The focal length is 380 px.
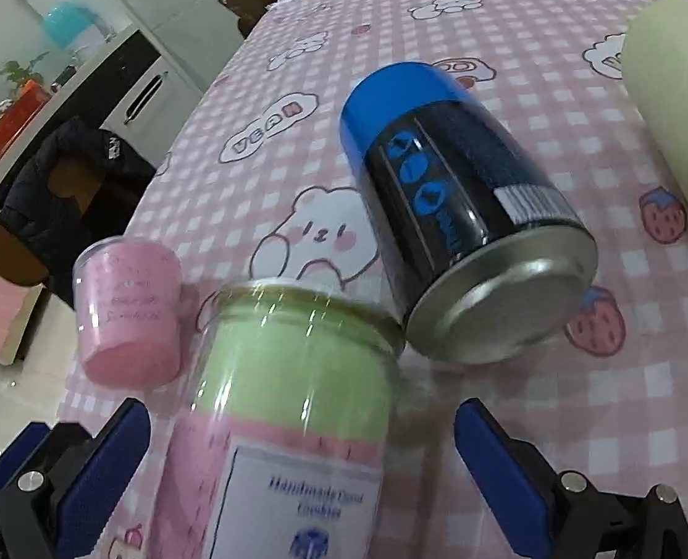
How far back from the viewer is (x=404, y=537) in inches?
4.32

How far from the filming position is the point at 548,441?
4.26 inches

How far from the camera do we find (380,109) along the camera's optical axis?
0.132 metres

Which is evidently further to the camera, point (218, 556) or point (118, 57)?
point (118, 57)

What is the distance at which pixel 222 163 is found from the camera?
297 mm

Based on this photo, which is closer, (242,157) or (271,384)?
(271,384)

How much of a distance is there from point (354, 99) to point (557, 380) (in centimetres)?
13.5

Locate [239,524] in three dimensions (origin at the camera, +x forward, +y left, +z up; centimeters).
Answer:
(7.2, 2.2, -5.6)

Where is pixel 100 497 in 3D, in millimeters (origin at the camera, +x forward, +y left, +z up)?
(68, 58, -53)

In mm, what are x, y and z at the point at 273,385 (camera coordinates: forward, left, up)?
(89, 17, -26)

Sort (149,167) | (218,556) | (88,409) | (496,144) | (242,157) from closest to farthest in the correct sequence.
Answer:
1. (218,556)
2. (496,144)
3. (88,409)
4. (242,157)
5. (149,167)

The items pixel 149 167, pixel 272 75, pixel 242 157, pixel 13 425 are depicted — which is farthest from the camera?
pixel 13 425

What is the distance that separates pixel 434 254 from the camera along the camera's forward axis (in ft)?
0.308

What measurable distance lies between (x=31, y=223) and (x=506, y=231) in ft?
3.022

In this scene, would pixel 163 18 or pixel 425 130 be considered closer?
pixel 425 130

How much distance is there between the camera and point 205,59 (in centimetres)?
121.6

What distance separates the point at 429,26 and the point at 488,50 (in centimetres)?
8.8

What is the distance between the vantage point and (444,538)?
104 mm

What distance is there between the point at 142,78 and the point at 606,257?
4.720 ft

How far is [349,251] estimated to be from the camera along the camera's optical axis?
0.621 ft

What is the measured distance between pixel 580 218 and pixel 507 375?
7.9 cm

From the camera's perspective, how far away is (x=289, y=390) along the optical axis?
0.293ft

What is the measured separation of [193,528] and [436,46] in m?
0.339
